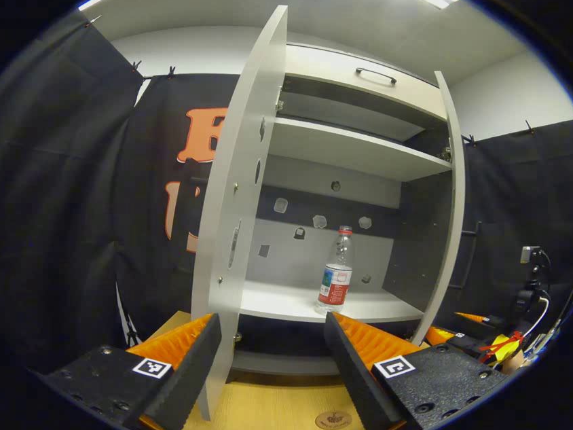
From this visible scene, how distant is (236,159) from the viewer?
0.556 feet

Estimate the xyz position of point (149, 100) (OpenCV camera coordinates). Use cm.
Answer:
(-63.4, -61.0, 72.8)

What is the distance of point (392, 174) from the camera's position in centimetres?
61.8

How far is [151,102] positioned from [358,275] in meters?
1.188

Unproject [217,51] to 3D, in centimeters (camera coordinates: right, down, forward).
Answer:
(-36.2, -101.7, 82.4)

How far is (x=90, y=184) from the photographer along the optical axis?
1.685 ft

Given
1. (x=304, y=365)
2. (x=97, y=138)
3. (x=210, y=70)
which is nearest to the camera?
(x=304, y=365)

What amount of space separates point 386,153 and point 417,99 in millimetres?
202

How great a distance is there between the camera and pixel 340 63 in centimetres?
40.5

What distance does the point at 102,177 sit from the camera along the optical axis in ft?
1.848

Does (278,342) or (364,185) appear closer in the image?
(278,342)

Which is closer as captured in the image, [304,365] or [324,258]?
[304,365]

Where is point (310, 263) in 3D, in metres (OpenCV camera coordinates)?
(0.076, 0.172, 0.657)

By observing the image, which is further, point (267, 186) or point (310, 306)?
point (267, 186)

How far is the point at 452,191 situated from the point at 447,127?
19.8 cm

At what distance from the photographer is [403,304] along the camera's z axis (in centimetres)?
50.1

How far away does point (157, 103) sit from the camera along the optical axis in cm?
73.9

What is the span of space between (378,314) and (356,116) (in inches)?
24.10

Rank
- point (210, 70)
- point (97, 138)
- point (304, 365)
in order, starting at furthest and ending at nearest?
point (210, 70) > point (97, 138) > point (304, 365)

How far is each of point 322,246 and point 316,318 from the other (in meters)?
0.297

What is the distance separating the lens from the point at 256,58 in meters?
0.157

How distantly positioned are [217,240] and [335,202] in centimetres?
55.4

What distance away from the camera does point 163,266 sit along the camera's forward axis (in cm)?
71.5
